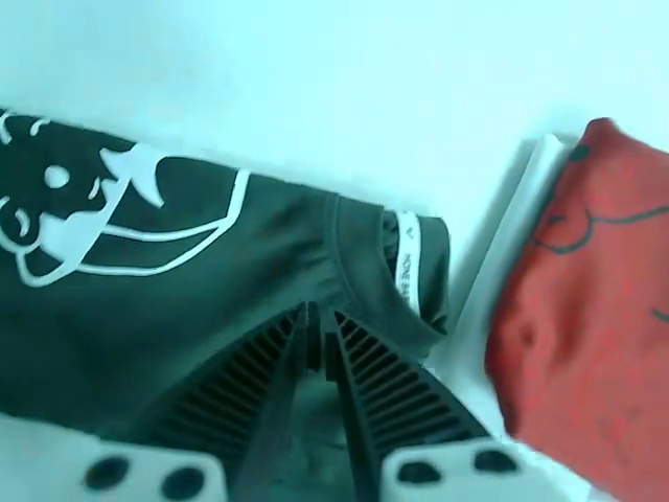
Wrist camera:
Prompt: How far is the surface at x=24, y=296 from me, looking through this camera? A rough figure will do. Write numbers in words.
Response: eight inches

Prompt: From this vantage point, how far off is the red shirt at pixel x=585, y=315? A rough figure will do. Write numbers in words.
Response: eight inches

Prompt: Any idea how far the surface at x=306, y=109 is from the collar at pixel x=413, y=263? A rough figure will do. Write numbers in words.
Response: three inches

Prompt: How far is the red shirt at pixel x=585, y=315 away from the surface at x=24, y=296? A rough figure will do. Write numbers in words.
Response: ten inches

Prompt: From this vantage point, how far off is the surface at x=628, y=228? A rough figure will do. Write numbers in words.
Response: eight inches

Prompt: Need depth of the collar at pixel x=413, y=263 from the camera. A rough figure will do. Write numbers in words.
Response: nine inches

